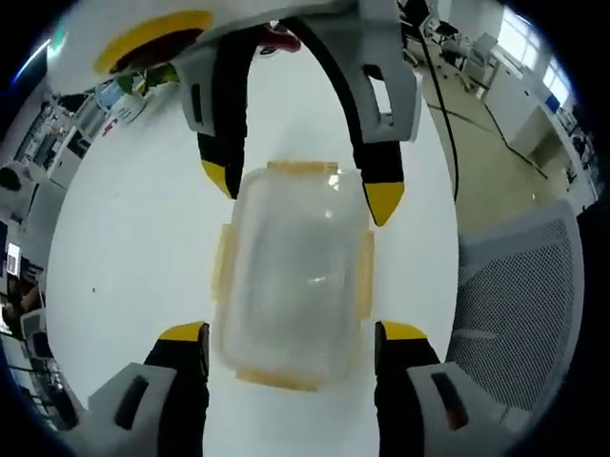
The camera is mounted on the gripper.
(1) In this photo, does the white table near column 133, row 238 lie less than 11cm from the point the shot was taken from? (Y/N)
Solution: N
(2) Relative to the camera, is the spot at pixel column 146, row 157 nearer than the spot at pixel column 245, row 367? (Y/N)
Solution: N
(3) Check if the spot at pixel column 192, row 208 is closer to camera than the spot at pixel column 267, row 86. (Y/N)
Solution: Y
